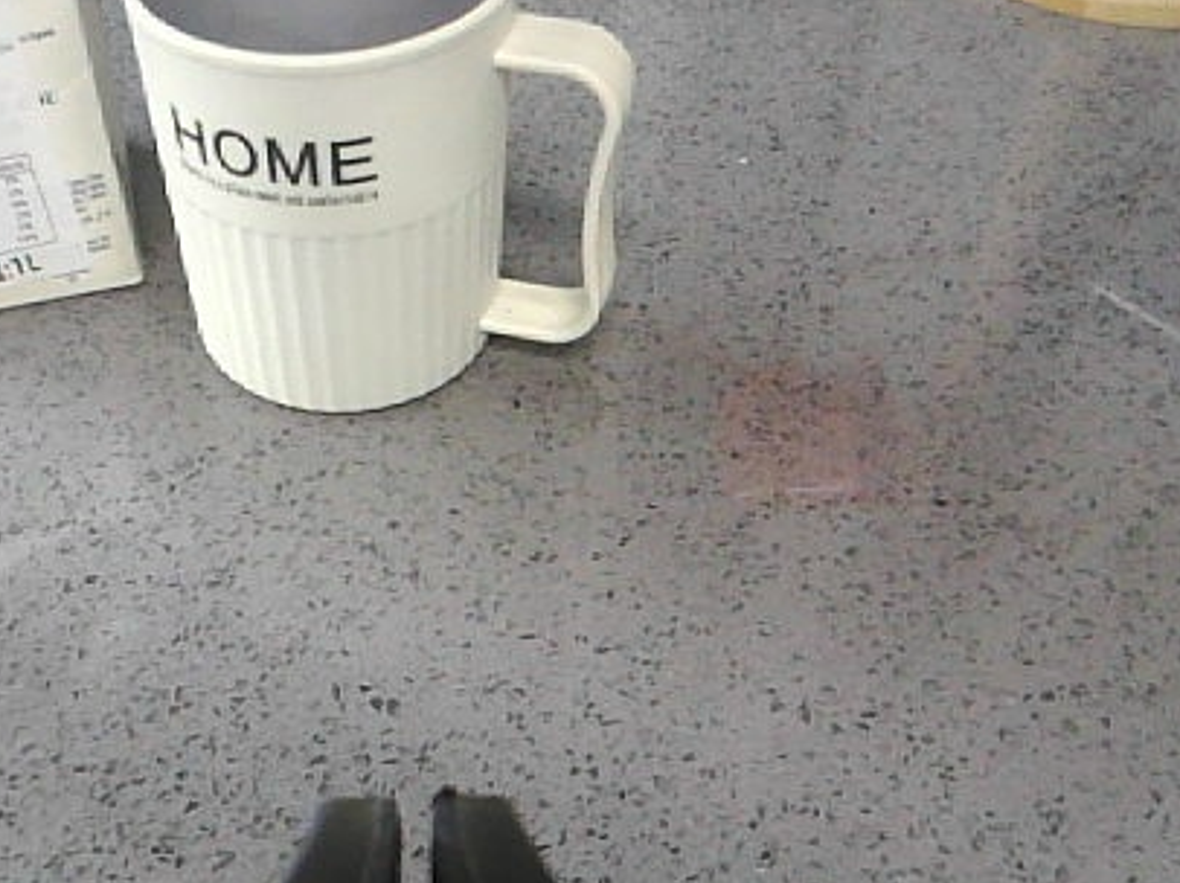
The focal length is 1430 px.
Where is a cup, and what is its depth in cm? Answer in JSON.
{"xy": [324, 79], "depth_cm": 27.6}
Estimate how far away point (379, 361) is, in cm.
33.4
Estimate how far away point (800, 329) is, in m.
0.36
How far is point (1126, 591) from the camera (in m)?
0.31
